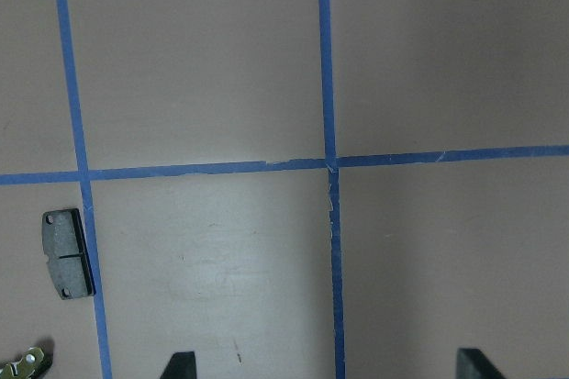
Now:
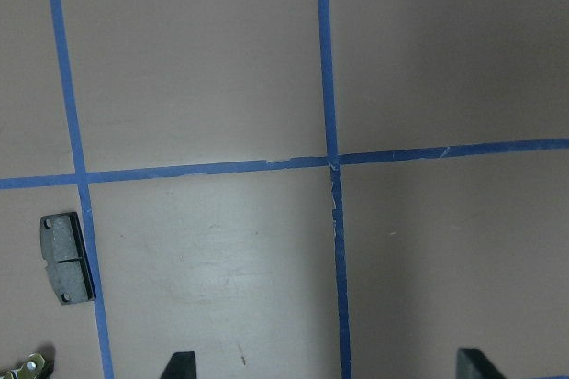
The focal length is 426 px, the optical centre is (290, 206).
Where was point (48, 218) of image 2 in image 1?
[50, 214]
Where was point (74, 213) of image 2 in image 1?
[76, 209]
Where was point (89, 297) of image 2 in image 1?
[89, 293]
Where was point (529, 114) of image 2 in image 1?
[525, 121]
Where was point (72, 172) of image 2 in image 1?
[75, 169]
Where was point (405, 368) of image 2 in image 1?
[398, 368]
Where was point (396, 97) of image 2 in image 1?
[394, 102]
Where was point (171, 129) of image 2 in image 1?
[172, 129]
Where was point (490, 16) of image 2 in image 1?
[488, 25]
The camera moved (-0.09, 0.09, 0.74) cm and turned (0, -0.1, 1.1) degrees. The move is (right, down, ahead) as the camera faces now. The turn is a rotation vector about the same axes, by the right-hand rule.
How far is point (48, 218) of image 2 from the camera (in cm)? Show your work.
Same point in image 1: (50, 214)
Lens distortion: small
Corrected for the turn = (50, 214) rotated by (0, 0.1, -1.1) degrees = (51, 219)
Disparity in x = 51 - 48 = 3 px, too small to triangulate
Estimated depth ≈ 40.8 cm
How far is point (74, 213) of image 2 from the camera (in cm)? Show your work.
Same point in image 1: (76, 209)
Lens distortion: small
Corrected for the turn = (76, 209) rotated by (0, 0.1, -1.1) degrees = (77, 213)
Disparity in x = 77 - 74 = 3 px, too small to triangulate
Estimated depth ≈ 40.9 cm
